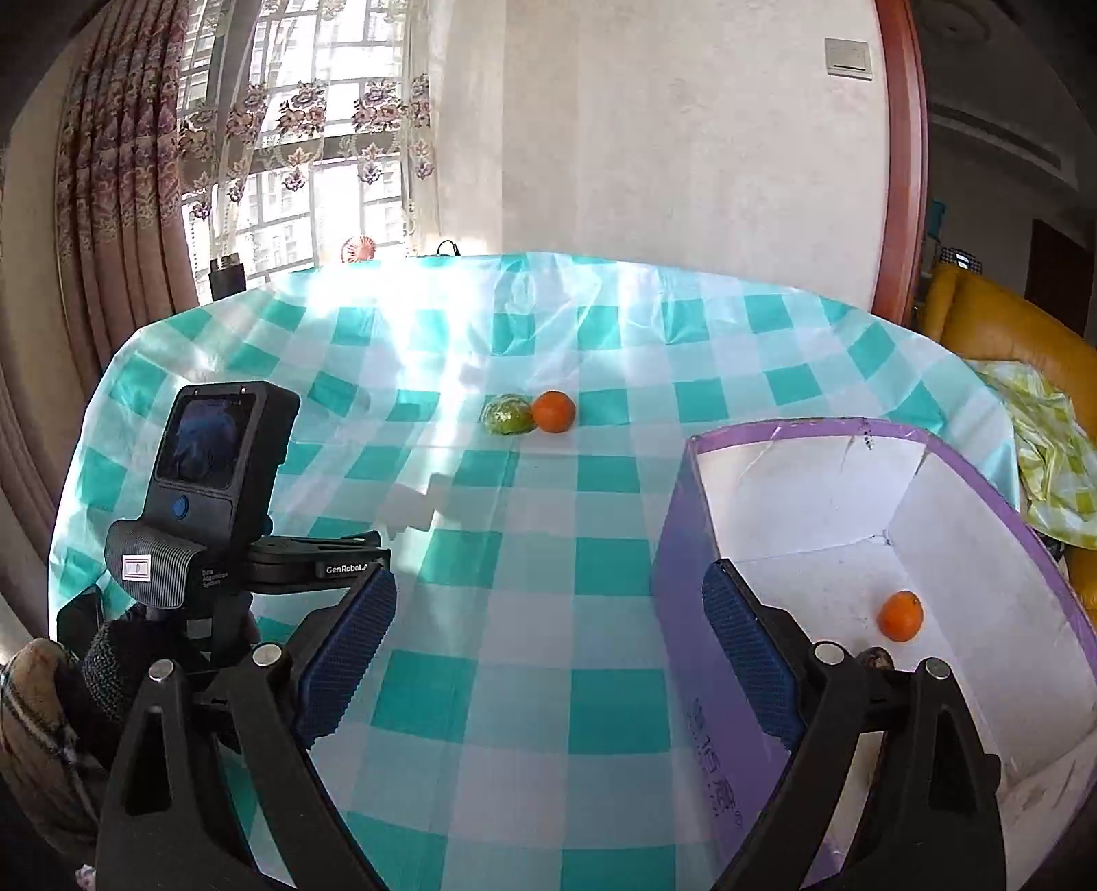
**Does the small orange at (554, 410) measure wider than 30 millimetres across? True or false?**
True.

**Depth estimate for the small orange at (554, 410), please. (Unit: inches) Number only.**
17.0

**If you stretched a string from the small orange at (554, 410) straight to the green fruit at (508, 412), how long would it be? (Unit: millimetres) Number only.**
48

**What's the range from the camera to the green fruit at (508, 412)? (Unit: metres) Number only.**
0.435

